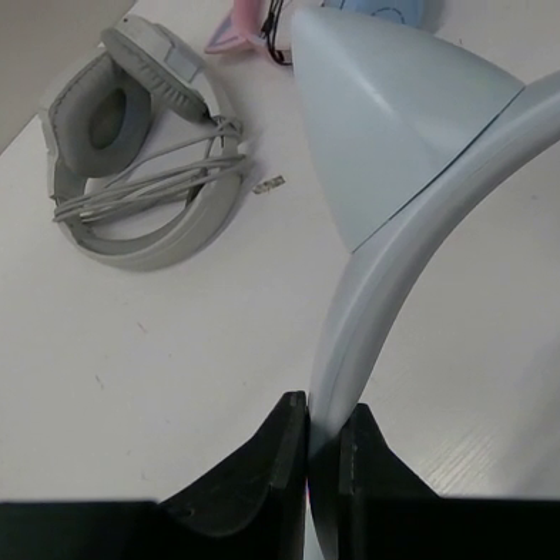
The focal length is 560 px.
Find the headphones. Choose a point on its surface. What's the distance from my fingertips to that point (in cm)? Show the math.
Where the fingertips would meet: at (327, 409), depth ≈ 14.9 cm
Headphones: at (99, 113), depth ≈ 51.2 cm
Ahead = object depth - fingertip depth = 51.2 - 14.9 = 36.3 cm
Right of the fingertips ≈ -22.6 cm
Down from the fingertips ≈ -23.2 cm
Distance = sqrt(ahead^2 + right^2 + down^2) = sqrt(36.3^2 + (-22.6)^2 + (-23.2)^2) = 48.6 cm
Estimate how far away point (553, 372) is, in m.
0.390
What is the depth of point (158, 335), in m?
0.505
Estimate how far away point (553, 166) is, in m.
0.423
